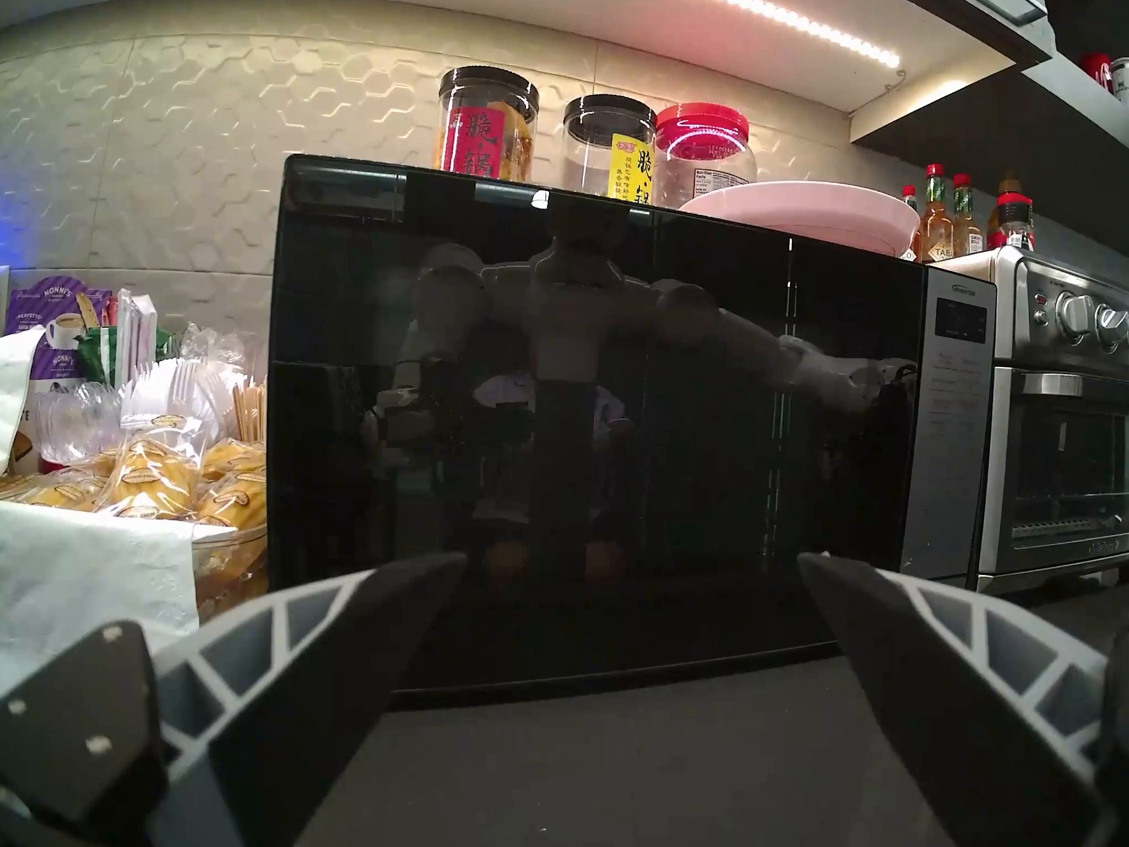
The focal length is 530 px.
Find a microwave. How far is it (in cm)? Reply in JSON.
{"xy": [628, 404], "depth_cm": 31.6}
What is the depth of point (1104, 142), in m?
0.645
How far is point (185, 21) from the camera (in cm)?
50.4
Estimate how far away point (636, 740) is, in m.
0.283
